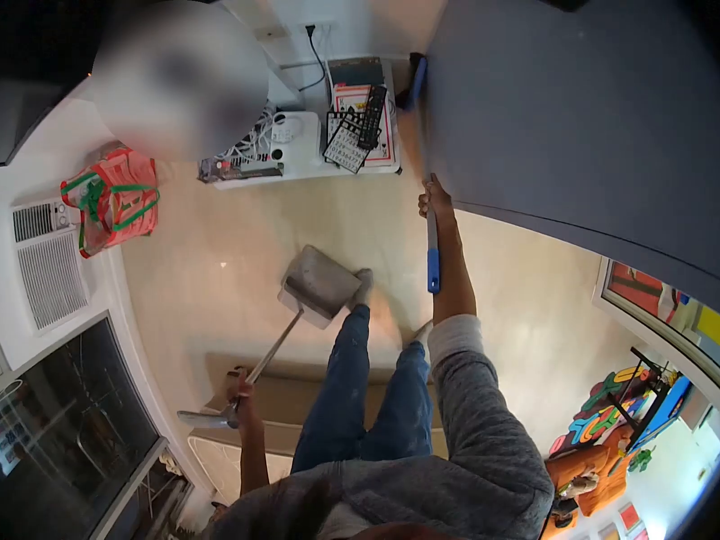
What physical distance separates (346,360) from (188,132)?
1.003 meters

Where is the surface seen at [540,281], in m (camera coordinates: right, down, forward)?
(0.795, 0.052, 1.028)

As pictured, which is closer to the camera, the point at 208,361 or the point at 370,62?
the point at 370,62

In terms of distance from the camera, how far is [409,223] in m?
0.982

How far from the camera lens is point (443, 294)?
438 millimetres

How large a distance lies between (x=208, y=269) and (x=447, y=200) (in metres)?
0.987

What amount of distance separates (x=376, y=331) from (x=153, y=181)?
114.7cm

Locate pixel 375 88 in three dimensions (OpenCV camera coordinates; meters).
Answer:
(0.054, -0.527, 0.679)

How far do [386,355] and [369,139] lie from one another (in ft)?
2.681

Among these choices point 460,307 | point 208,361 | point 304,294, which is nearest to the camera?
point 460,307

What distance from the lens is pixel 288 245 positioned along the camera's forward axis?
1.040m

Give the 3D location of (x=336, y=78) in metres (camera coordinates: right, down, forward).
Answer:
(-0.062, -0.593, 0.705)

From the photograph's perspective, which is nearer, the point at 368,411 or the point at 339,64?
the point at 368,411

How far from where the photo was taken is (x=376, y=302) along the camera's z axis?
1.076m

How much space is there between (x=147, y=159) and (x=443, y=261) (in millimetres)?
1189

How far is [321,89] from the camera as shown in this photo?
75.1 centimetres

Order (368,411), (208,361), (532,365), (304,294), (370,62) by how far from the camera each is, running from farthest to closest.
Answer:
(208,361), (532,365), (304,294), (370,62), (368,411)

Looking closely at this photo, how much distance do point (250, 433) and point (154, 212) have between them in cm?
102.0

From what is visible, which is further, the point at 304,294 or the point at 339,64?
the point at 304,294

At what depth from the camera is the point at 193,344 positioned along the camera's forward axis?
3.798 feet

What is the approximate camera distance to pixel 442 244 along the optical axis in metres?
0.478

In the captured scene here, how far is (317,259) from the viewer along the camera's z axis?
101.6 centimetres

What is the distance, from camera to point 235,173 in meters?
0.804
